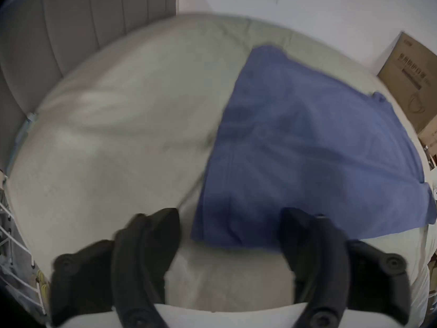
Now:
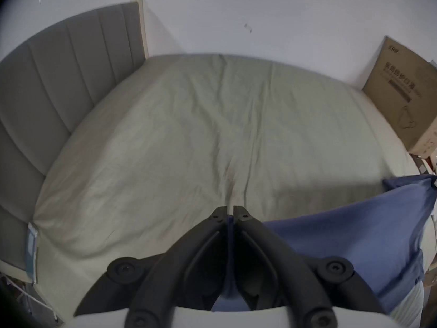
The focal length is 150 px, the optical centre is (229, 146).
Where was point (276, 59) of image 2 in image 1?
[299, 31]
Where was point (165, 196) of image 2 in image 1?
[194, 72]
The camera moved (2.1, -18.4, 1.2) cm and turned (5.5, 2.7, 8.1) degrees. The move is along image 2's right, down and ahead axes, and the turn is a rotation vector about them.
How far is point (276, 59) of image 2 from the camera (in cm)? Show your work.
Same point in image 1: (299, 31)
Lens distortion: too large to triangulate
Estimated depth ≈ 74.2 cm
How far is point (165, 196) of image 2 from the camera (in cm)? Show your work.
Same point in image 1: (194, 72)
Lens distortion: too large to triangulate
Estimated depth ≈ 23.7 cm
